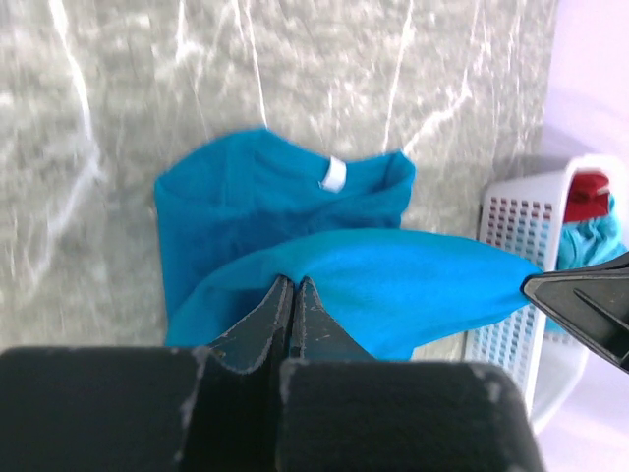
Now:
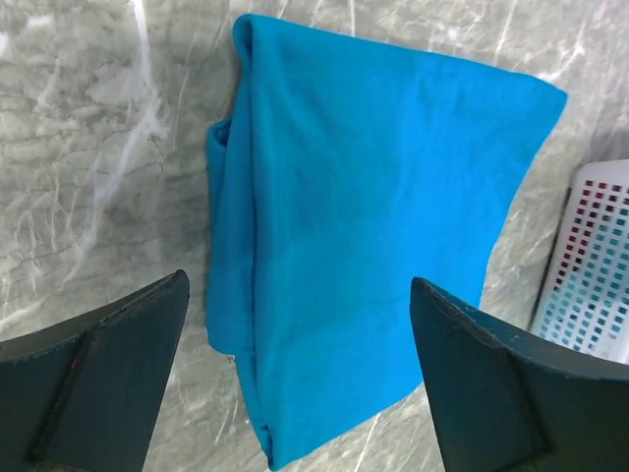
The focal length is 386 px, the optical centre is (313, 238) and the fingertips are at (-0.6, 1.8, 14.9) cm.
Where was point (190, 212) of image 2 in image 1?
[130, 240]
